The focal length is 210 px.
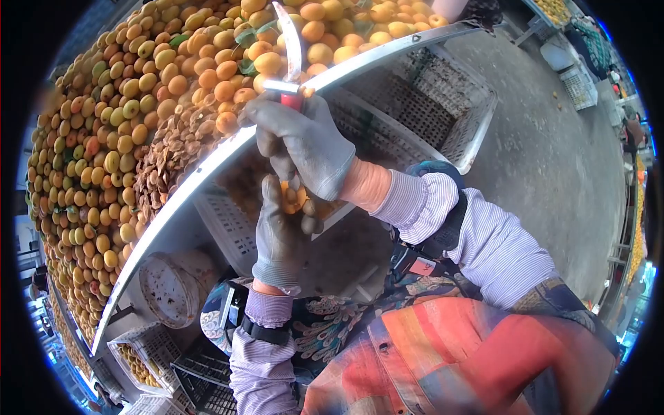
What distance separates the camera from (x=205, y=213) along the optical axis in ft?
1.463

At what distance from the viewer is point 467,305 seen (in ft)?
0.595

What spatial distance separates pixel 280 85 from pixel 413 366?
0.979 ft

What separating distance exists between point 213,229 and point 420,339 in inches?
18.62

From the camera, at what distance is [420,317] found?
235mm

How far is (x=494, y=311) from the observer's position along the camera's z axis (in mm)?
144

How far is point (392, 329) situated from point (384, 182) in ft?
0.601

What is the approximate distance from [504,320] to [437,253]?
0.377 feet

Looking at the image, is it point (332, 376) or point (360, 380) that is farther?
point (332, 376)

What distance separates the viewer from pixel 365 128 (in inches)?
22.95

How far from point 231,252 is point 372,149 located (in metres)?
0.545

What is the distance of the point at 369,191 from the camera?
19.2cm

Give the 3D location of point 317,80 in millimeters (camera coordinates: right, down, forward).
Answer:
(-28, -183, 250)

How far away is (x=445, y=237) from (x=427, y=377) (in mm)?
150

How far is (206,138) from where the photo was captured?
0.269m

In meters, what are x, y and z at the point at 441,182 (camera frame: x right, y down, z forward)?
(0.105, -0.032, 0.197)

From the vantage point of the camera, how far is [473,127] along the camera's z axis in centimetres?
50.7

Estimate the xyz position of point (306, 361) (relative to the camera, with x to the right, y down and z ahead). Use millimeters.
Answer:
(-56, 260, 306)

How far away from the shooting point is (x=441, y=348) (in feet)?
0.603
